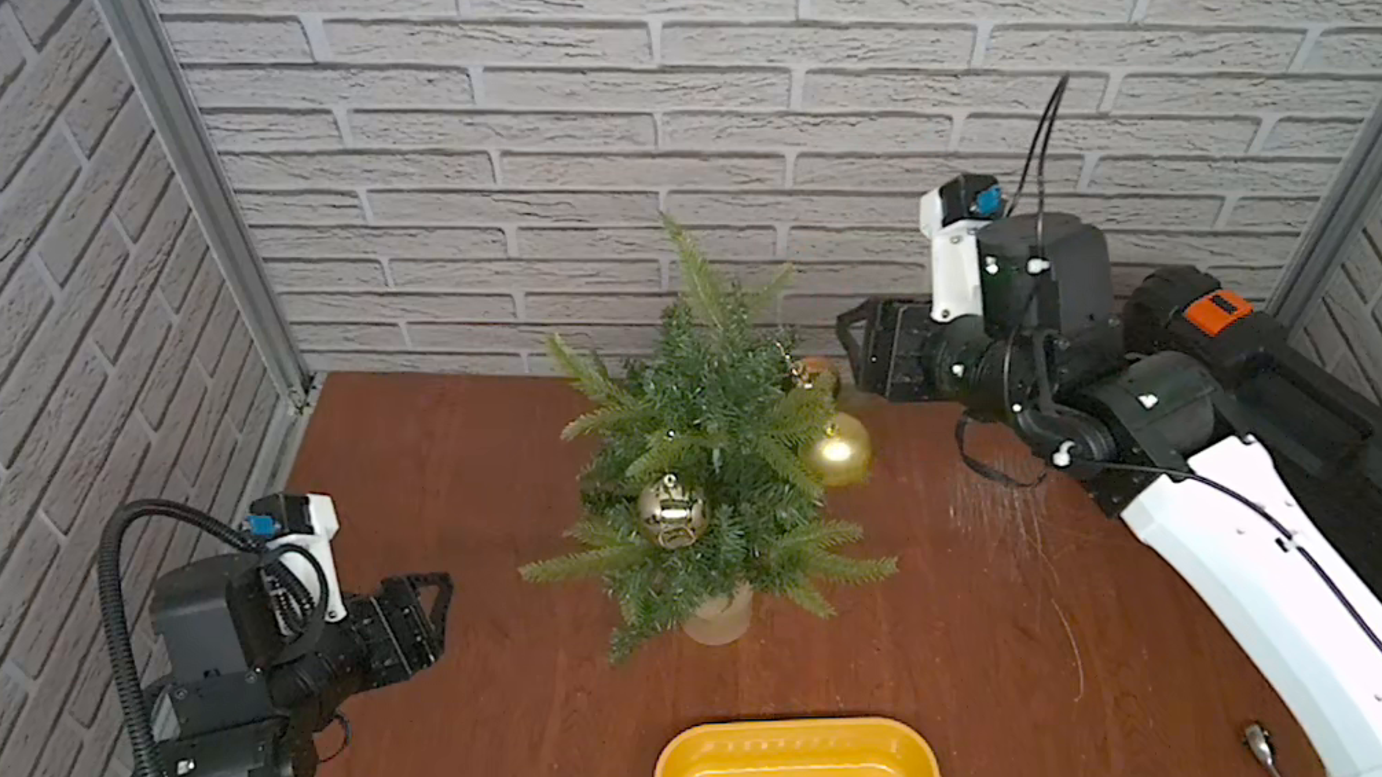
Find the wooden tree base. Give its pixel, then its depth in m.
(722, 619), 0.978 m
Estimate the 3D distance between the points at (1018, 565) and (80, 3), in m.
1.03
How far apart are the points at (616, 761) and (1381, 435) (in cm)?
71.1
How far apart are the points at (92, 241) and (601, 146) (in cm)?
47.3
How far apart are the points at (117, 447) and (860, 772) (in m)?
0.74
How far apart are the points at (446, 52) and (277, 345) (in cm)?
43.8
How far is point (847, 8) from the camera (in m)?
0.92
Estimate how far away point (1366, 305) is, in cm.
104.7
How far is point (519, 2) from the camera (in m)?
0.91
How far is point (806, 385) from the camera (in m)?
0.77
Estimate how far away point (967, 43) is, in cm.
94.2
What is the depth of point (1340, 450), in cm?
84.7
